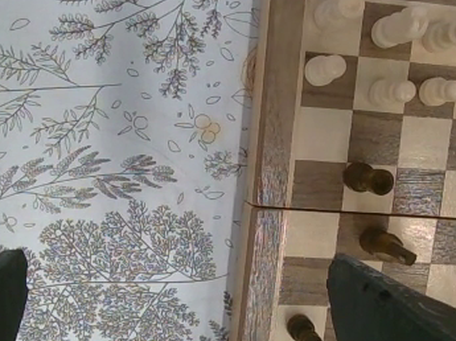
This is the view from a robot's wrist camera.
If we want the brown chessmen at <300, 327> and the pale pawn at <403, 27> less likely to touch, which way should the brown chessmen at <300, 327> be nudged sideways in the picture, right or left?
Left

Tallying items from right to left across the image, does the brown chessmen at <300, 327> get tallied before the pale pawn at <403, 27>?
No

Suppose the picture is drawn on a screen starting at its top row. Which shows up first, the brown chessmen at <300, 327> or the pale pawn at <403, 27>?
The pale pawn

